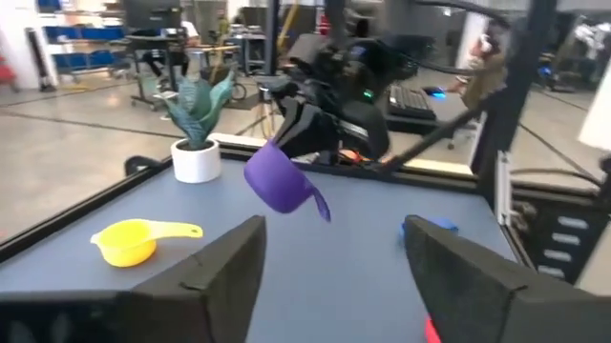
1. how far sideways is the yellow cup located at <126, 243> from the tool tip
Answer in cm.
Left by 27.5 cm.
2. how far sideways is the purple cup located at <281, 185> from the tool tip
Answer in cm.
Left by 3.6 cm.
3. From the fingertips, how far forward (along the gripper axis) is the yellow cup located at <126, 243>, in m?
0.287 m.
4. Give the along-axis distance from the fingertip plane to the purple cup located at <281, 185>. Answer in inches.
6.7 in.
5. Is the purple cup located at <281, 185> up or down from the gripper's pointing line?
Down.
